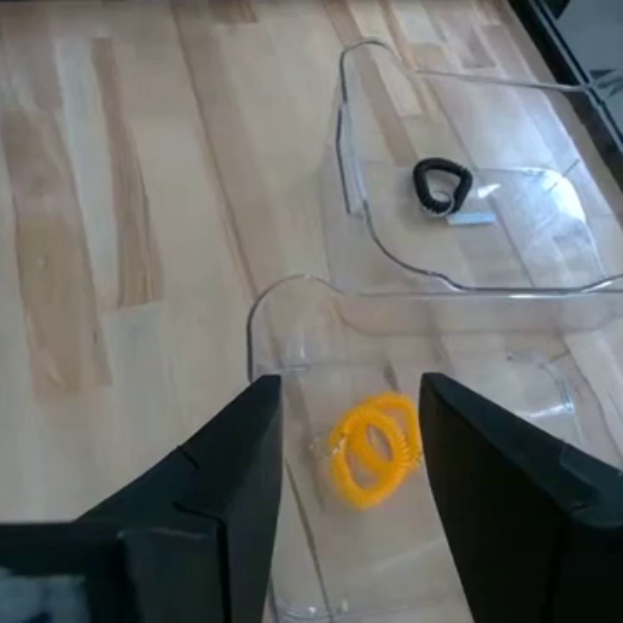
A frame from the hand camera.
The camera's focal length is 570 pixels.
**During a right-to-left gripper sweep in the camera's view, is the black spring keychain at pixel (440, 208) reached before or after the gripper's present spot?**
before

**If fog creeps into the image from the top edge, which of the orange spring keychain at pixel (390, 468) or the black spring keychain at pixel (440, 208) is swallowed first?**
the black spring keychain

